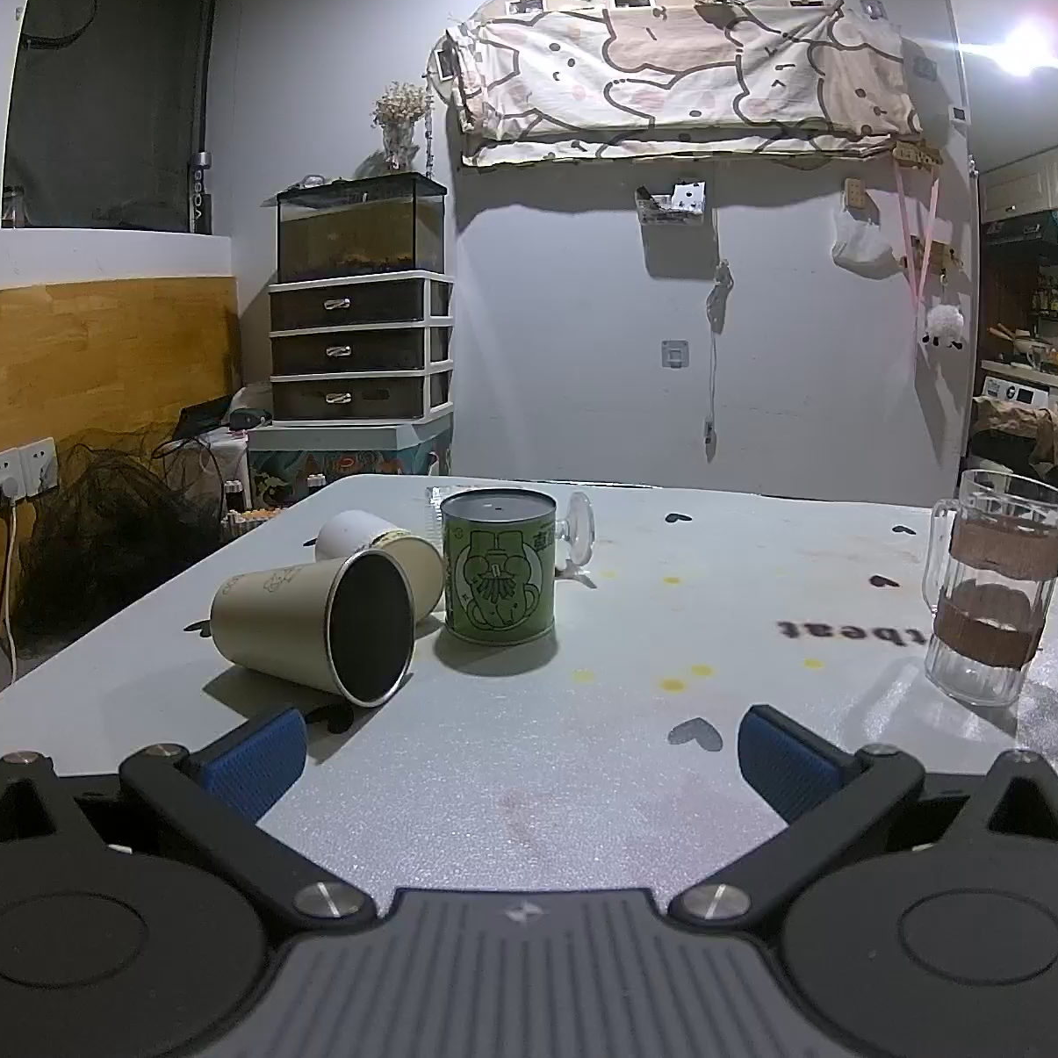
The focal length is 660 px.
Tell me: the beige cup or the green mug, which is nearer the camera?
The beige cup
In the real world, how wide is the beige cup?
About 6.5 centimeters
i need the depth for the white table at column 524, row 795
About 27.9 centimeters
